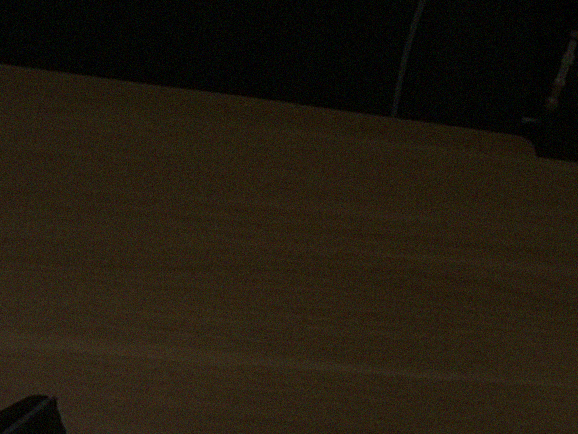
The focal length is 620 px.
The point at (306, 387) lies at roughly 0.30 meters from the camera.
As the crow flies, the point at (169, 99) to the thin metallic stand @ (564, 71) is 0.38 meters.
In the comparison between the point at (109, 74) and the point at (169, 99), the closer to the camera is the point at (169, 99).
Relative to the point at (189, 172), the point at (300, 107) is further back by 0.13 meters.
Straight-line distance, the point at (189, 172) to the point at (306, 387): 0.22 meters.
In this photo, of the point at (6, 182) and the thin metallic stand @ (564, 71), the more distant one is the thin metallic stand @ (564, 71).
